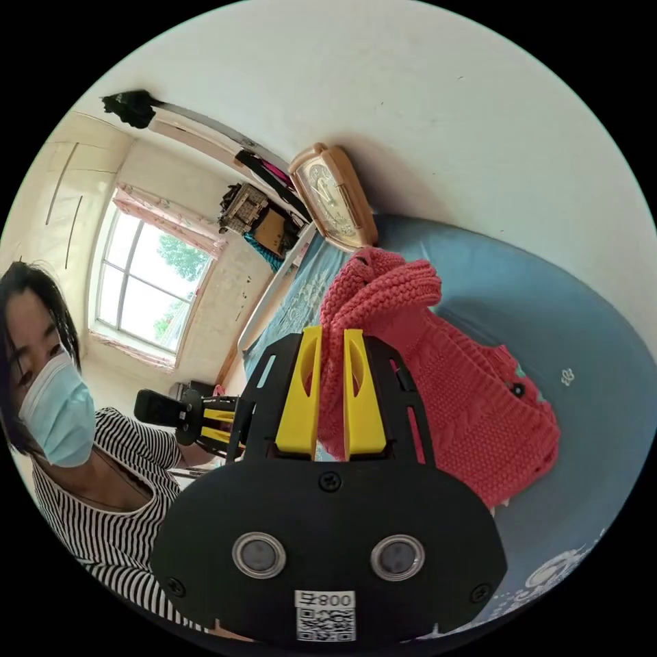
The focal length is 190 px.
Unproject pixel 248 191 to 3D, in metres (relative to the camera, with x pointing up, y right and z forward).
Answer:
(1.347, -0.787, 1.430)

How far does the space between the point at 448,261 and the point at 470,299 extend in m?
0.10

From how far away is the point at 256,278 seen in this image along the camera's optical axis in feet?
8.85

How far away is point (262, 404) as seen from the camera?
7.2 centimetres

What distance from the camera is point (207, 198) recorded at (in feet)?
5.87

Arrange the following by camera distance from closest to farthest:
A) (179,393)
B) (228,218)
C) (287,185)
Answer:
1. (287,185)
2. (228,218)
3. (179,393)

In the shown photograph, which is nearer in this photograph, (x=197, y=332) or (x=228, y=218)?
(x=228, y=218)

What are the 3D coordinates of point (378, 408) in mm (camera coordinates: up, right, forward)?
(-29, 19, 72)

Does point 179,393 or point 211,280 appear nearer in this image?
point 211,280

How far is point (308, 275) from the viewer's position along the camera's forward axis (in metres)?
0.78

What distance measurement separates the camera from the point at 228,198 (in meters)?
1.45

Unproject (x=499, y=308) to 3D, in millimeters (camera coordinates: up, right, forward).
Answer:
(41, 269, 235)

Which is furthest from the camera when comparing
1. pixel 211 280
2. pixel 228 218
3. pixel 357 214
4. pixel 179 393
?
pixel 179 393

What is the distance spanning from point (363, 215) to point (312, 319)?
36.7 centimetres

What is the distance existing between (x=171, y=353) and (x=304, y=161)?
4031mm

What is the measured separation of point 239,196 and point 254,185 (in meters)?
0.18

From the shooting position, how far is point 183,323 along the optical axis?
107.35 inches

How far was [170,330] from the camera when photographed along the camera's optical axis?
108.79 inches

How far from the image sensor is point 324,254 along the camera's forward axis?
0.74m

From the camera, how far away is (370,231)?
46.5 centimetres

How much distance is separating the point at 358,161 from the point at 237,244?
252.1 cm

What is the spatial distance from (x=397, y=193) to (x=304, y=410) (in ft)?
1.69

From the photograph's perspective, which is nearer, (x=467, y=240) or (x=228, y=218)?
(x=467, y=240)
